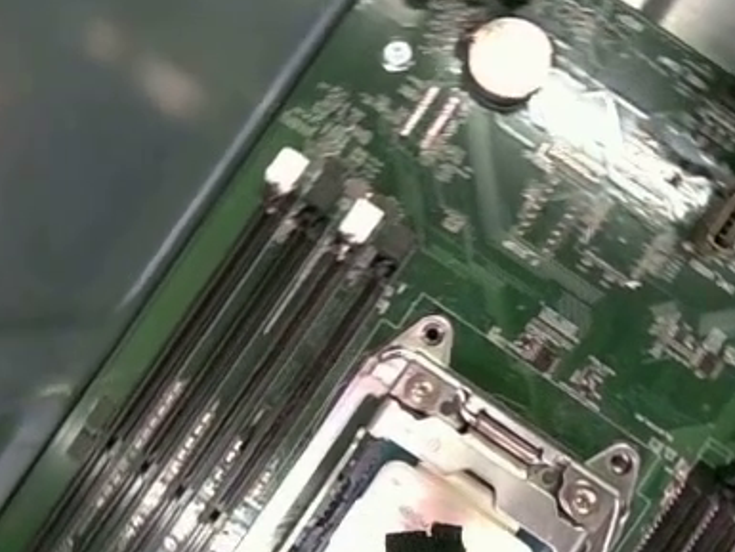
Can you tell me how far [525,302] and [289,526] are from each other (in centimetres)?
7.9

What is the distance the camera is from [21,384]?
15.6cm

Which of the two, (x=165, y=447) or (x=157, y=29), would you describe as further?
(x=165, y=447)

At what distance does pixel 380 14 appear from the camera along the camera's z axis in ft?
0.620

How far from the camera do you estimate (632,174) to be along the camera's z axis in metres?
0.187

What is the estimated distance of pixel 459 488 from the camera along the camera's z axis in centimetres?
17.9

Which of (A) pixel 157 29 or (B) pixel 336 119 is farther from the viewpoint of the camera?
(B) pixel 336 119

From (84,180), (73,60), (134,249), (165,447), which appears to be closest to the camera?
(73,60)

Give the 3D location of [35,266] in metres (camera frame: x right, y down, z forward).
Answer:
(-0.055, -0.002, 0.126)

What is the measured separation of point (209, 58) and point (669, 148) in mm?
115

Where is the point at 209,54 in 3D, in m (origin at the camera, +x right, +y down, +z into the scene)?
(-0.029, -0.040, 0.138)

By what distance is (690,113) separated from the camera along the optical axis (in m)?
0.187

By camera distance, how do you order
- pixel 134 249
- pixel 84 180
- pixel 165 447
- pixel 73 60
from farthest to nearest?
pixel 165 447 → pixel 134 249 → pixel 84 180 → pixel 73 60

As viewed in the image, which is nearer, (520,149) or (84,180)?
(84,180)

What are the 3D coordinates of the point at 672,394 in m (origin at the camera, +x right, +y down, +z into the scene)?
(0.076, 0.029, 0.186)

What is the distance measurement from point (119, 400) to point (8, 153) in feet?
0.333

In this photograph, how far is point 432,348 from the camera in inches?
7.32

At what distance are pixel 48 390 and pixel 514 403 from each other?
110 mm

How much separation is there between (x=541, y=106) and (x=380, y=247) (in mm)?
55

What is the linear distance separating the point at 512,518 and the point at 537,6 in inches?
4.94

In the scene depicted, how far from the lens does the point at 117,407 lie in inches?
7.35

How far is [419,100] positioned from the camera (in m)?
0.188

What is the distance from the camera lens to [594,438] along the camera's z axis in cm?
18.6
